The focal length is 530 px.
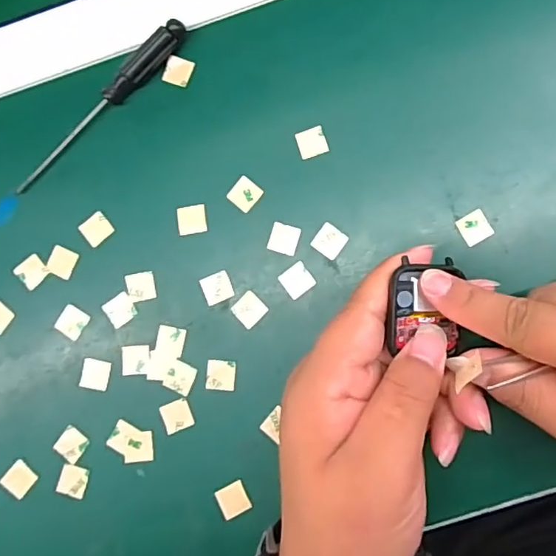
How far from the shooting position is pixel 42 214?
0.327 meters

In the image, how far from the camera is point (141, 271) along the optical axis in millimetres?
316

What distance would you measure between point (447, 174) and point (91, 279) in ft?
0.685

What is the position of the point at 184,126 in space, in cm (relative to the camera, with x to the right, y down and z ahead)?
(-5.2, -8.8, 30.7)

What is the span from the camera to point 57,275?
32.6cm

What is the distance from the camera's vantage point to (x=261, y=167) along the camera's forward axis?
0.295 meters

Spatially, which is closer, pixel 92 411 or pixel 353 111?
pixel 353 111

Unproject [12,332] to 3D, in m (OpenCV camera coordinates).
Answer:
(-0.147, 0.028, 0.334)

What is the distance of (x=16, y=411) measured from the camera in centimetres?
33.6

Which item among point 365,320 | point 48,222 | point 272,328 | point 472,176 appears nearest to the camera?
point 365,320

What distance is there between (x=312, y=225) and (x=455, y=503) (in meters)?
0.159

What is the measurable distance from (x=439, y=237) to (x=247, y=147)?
11.8 cm

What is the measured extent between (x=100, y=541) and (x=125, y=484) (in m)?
0.031

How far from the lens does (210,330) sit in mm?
305

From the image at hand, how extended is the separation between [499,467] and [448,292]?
10.7 centimetres

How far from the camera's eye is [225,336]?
30.2 cm

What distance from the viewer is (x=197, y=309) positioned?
305 mm

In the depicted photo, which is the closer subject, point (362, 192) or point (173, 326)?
point (362, 192)

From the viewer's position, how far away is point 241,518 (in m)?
0.304

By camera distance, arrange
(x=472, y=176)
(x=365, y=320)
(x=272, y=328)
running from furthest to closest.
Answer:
(x=272, y=328), (x=472, y=176), (x=365, y=320)

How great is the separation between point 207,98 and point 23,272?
0.144 m

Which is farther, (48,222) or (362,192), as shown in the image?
(48,222)

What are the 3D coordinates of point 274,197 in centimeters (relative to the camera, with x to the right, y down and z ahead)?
(-0.1, -4.6, 29.4)
